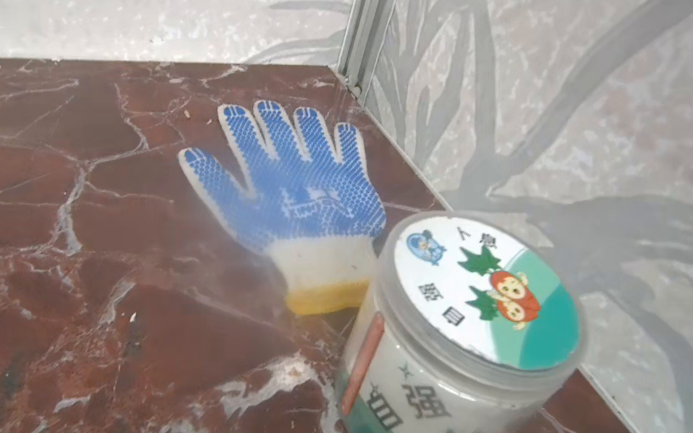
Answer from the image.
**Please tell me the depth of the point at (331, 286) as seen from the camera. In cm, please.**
27.0cm.

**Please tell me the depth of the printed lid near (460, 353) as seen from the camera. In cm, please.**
16.6cm.

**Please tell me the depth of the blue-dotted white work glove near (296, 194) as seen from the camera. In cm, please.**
33.7cm.

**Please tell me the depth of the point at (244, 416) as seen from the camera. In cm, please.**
21.5cm.

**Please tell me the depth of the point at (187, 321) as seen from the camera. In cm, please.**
24.2cm.

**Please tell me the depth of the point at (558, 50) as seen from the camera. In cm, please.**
36.6cm.

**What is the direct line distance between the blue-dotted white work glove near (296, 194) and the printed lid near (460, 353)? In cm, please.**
19.7cm.

